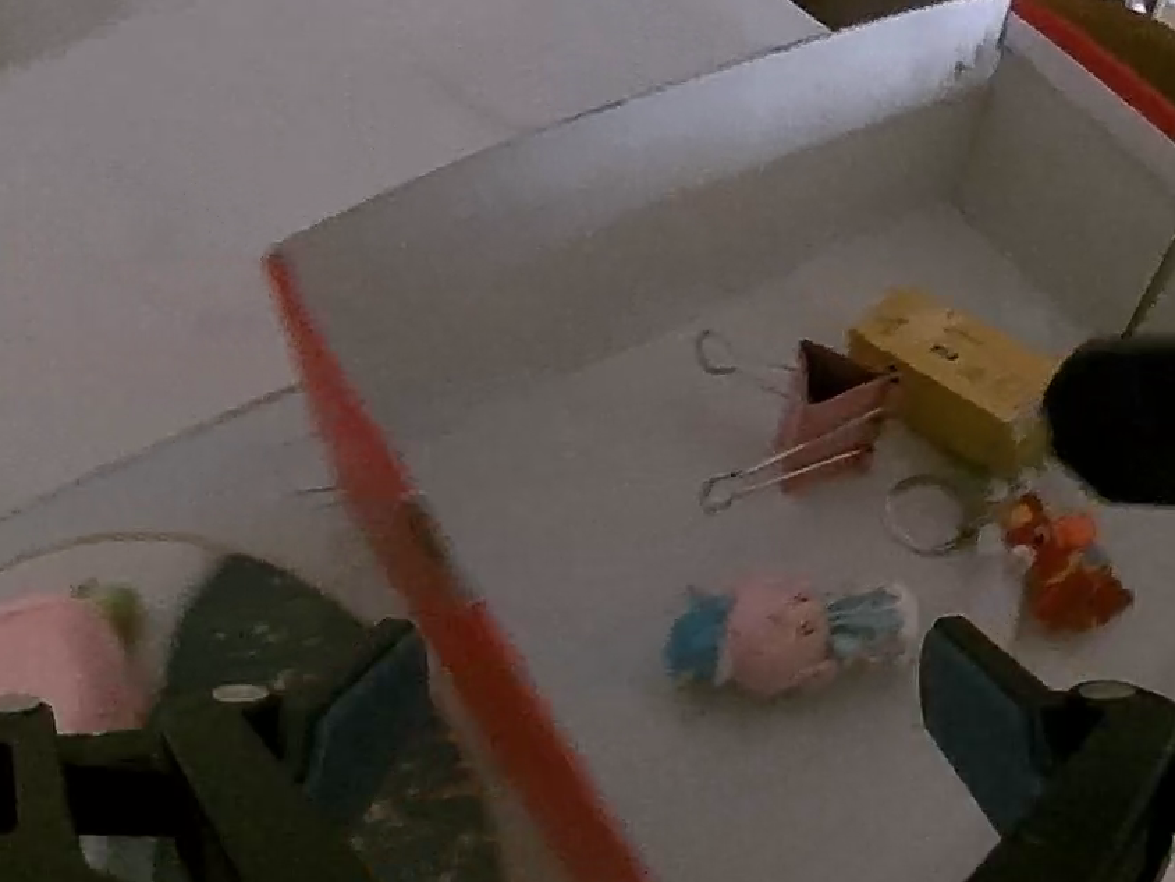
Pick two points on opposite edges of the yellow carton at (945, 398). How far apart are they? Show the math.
True size ~ 4.3 cm
Opposite edges: (924, 441), (983, 322)
Apparent size = sqrt((983 - 924)**2 + (441 - 322)**2) = 133 px
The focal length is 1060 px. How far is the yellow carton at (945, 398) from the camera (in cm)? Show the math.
Distance from the camera = focal length * true size / apparent size = 1060 * 4.3 / 133 = 34.3 cm
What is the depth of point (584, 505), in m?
0.34
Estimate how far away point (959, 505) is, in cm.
33.2
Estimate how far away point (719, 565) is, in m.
0.32
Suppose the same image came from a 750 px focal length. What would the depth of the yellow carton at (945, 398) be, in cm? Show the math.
Distance from the camera = focal length * true size / apparent size = 750 * 4.3 / 133 = 24.2 cm
